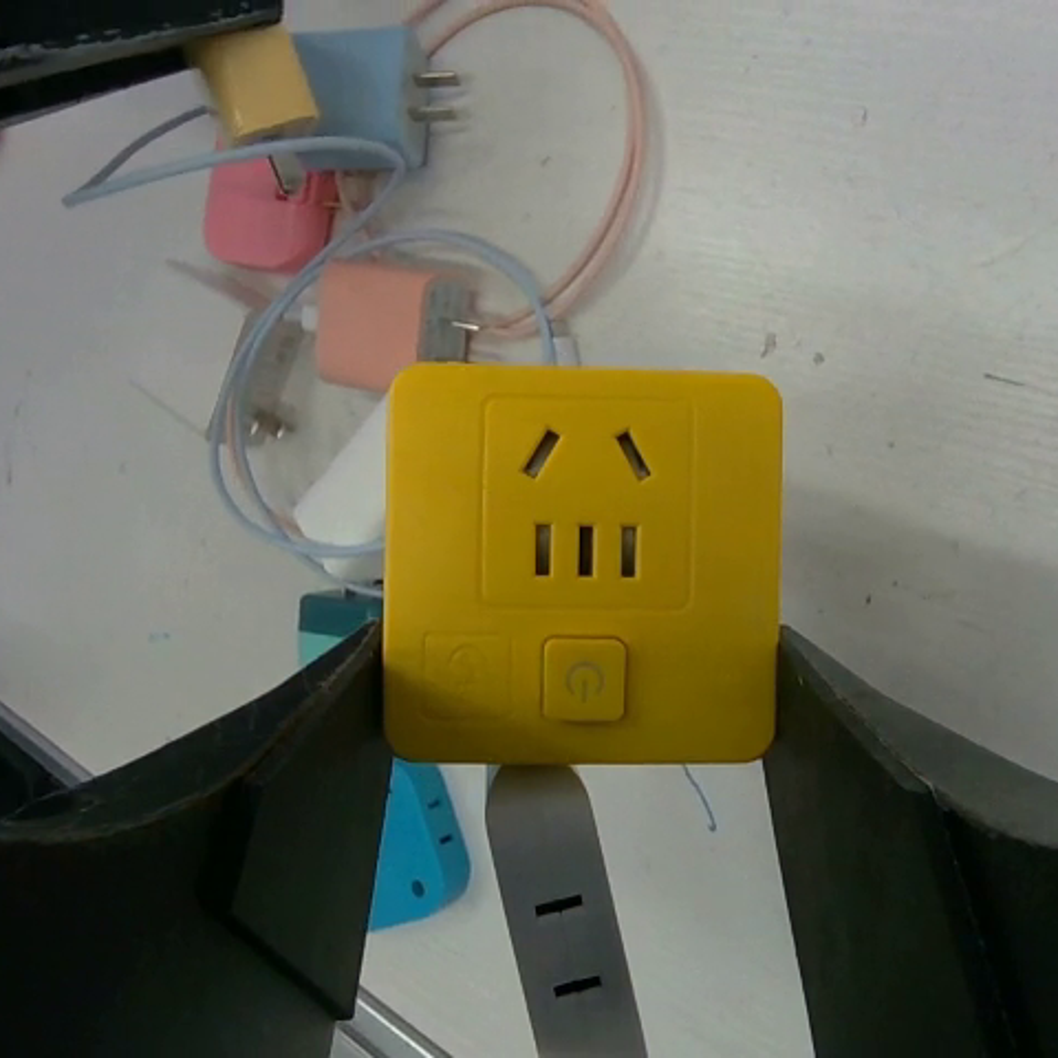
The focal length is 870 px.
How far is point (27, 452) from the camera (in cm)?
43.4
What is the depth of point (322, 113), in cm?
28.7
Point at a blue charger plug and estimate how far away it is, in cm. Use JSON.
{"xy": [422, 876], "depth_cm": 29.4}
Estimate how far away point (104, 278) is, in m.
0.400
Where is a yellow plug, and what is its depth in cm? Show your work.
Location: (583, 519)
Opposite edges: (387, 562), (780, 570)
Size in pixels = sqrt((780 - 387)**2 + (570 - 562)**2) = 393 px
Actual size ~ 5.7 cm
Distance from the camera = focal length * actual size / size in pixels = 870 * 5.7 / 393 = 12.6 cm
